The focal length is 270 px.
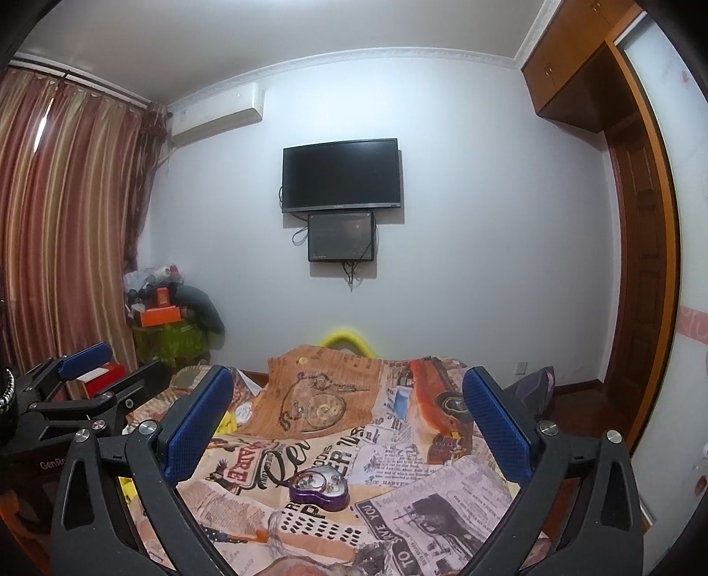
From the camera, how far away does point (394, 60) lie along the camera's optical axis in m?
1.40

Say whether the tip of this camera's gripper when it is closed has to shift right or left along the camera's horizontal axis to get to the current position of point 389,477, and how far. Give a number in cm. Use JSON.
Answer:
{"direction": "right", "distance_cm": 8.4}

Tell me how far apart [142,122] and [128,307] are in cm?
154.3

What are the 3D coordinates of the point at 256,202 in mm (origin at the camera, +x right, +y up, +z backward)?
(-590, 604, -1698)

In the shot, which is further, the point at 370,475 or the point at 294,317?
the point at 294,317

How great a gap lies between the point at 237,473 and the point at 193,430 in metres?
0.48

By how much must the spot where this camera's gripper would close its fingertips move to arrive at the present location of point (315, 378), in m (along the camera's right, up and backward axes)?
(-0.099, -0.245, -0.739)

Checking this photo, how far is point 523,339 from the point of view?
150.3 cm

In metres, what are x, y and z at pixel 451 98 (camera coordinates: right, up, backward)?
(0.705, 1.291, -1.379)

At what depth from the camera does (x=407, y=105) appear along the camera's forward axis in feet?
4.74

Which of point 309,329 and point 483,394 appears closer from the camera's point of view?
point 483,394

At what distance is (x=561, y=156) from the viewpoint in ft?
4.18

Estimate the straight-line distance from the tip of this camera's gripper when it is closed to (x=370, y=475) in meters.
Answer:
0.44

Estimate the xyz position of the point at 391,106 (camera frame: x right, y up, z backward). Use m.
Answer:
(0.304, 1.208, -1.464)

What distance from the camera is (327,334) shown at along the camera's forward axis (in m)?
1.72

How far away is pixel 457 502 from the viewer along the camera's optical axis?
1.068ft

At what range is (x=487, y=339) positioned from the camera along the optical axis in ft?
5.08

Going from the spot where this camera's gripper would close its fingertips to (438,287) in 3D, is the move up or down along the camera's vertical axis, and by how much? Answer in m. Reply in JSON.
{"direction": "up", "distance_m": 0.065}

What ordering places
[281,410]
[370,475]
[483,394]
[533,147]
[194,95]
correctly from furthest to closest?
[194,95] > [533,147] > [281,410] > [370,475] > [483,394]

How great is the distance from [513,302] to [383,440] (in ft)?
4.47

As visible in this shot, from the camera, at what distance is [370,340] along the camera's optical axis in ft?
5.52

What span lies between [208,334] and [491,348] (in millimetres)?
1990

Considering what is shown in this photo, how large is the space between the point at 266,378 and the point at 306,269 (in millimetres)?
762

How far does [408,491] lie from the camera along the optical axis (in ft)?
1.25

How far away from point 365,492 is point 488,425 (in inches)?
16.76

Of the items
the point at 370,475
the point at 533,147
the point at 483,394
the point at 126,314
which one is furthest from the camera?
the point at 126,314

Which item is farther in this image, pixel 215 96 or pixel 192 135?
pixel 192 135
